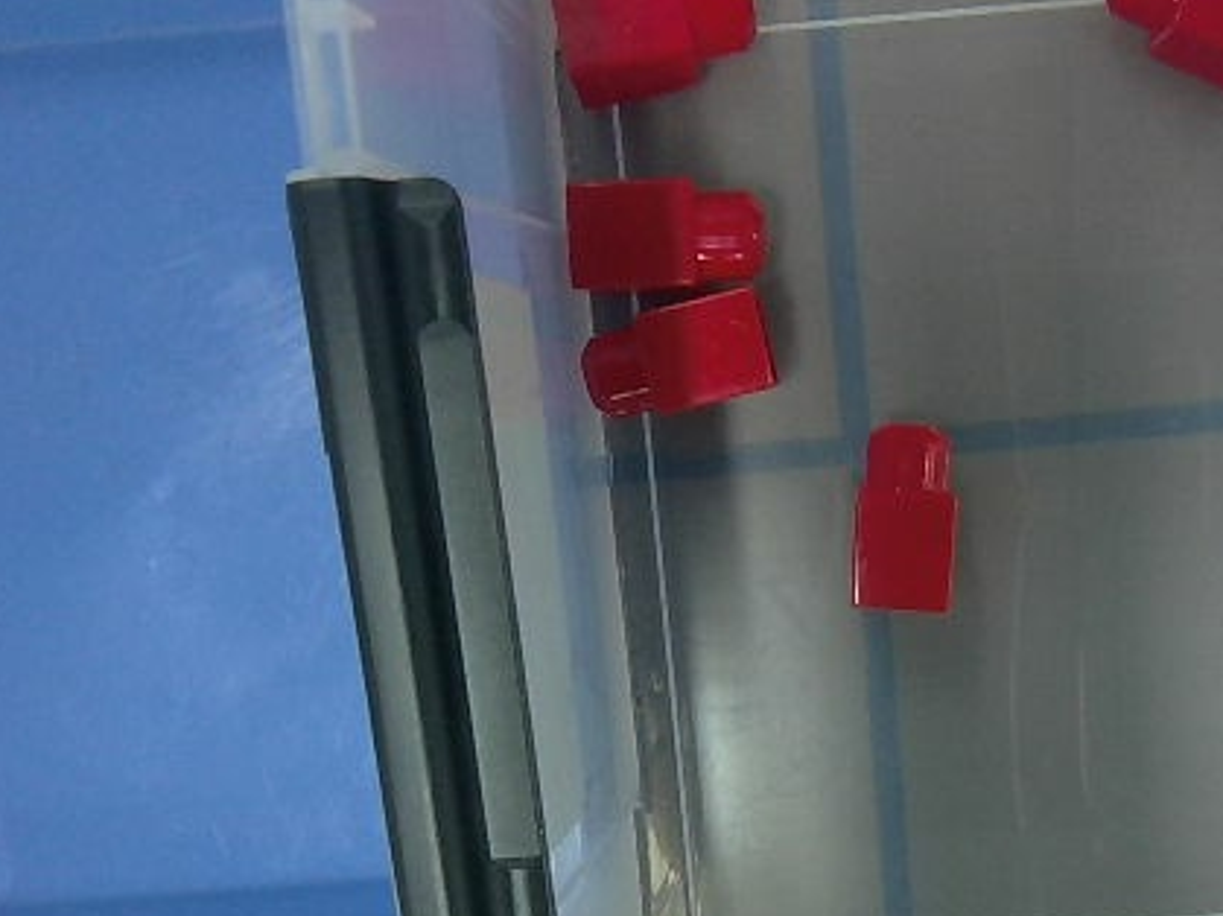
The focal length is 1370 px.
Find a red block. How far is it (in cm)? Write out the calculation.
Position in the image: (903, 506)
Edges: (900, 608), (911, 424)
Span in the image = √((911 - 900)² + (608 - 424)²) = 184 px
Physical span ≈ 5.9 cm
Distance from the camera = focal length × physical span / span in the image = 1370 × 5.9 / 184 = 43.9 cm
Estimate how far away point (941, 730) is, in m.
0.48
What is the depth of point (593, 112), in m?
0.44
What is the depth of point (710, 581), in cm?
46.9
